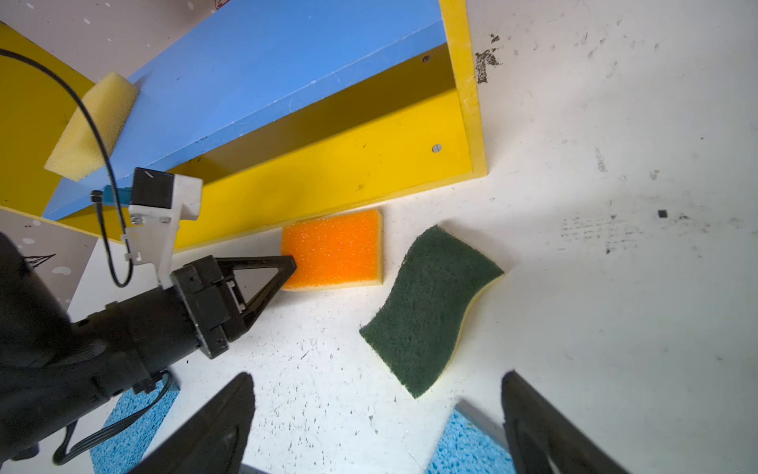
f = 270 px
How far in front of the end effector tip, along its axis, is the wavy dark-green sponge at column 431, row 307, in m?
around 0.102 meters

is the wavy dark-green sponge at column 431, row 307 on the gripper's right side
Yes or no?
yes

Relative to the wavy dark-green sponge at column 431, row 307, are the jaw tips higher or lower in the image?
lower

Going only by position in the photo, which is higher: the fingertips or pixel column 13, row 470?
the fingertips

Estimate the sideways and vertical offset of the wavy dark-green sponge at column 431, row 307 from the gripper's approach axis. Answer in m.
0.041 meters right / 0.054 meters down

